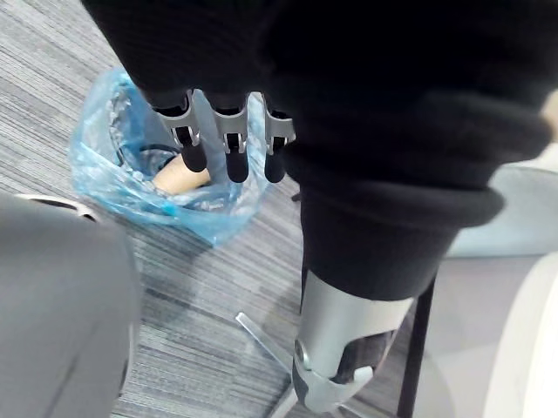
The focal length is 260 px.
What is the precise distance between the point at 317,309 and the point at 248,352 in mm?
617

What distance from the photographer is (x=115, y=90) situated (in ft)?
1.144

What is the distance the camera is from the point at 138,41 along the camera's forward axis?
62mm

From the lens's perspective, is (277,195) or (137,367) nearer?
(137,367)

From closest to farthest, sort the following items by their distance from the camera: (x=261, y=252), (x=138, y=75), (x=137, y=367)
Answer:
(x=138, y=75) → (x=137, y=367) → (x=261, y=252)

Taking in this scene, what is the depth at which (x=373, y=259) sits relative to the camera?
7.1 centimetres

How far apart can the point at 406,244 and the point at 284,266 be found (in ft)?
2.175

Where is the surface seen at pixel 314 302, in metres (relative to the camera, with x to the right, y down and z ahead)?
(0.010, 0.031, 0.096)

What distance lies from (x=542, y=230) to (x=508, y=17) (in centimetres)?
70.5

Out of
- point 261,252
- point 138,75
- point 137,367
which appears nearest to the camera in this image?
point 138,75

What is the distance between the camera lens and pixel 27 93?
1.603 ft

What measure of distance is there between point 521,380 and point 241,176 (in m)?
0.213

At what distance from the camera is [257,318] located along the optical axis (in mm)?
655

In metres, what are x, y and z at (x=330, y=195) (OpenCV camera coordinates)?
(0.011, -0.005, 0.065)

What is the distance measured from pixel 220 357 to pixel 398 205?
0.649m

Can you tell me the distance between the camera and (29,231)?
16.4 cm

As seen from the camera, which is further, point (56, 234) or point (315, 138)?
point (56, 234)

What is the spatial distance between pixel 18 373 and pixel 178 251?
46.0 centimetres

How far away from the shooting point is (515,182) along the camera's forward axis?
412 millimetres

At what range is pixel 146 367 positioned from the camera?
525 millimetres

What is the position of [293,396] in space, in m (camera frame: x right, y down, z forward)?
(0.018, 0.429, 0.636)

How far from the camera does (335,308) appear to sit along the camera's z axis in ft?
0.296
